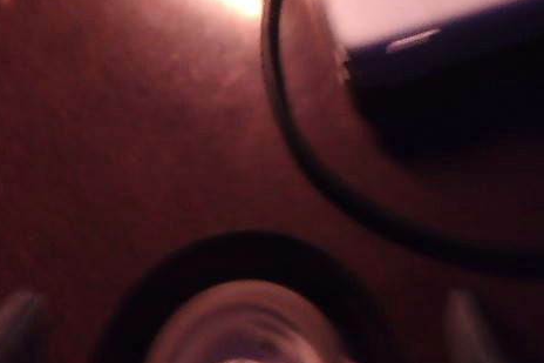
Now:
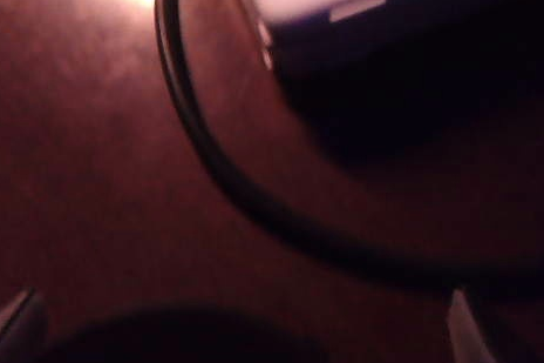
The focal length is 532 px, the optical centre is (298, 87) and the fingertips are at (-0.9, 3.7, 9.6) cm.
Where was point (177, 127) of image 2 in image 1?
[273, 122]
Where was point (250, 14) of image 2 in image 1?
[332, 38]
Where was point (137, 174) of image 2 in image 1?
[243, 155]
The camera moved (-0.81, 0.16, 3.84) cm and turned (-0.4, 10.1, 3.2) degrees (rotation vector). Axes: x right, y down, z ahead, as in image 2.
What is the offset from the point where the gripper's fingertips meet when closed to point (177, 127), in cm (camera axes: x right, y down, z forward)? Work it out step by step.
Match in image 1: (273, 122)
Lens distortion: small
Corrected for the turn = (273, 122) rotated by (0.4, -10.1, -3.2) degrees = (179, 123)
Shift in y = 123 − 127 = -4 px, too small to triangulate
Depth ≈ 13.0 cm
Right of the camera = (x − centre x) × depth / focal length = (177 − 298) × 13.0 / 532 = -3.0 cm
Down from the camera = (y − centre y) × depth / focal length = (127 − 87) × 13.0 / 532 = 1.0 cm
From the fingertips = (right, down, depth) − fingertips = (-3.0, 1.0, 13.0) − (-0.9, 3.7, 9.6) = (-2.1, -2.7, 3.4) cm
Between the fingers? no
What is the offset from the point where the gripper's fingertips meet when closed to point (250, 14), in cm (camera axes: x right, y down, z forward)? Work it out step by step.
Match in image 1: (332, 38)
Lens distortion: small
Corrected for the turn = (332, 38) rotated by (0.4, -10.1, -3.2) degrees = (235, 35)
Shift in y = 35 − 14 = 21 px
Pixels from centre = 35 − 87 = -52 px
Depth = (focal length × move down − pixels from centre × move ahead) / shift = (532 × 0.16 − (-52) × 3.84) / 21 = (85.12 − (-199.68)) / 21 = 284.8 / 21 = 13.6 cm
Right of the camera = (x − centre x) × depth / focal length = (250 − 298) × 13.6 / 532 = -1.2 cm
Down from the camera = (y − centre y) × depth / focal length = (14 − 87) × 13.6 / 532 = -1.9 cm
From the fingertips = (right, down, depth) − fingertips = (-1.2, -1.9, 13.6) − (-0.9, 3.7, 9.6) = (-0.3, -5.6, 4.0) cm
Between the fingers? no
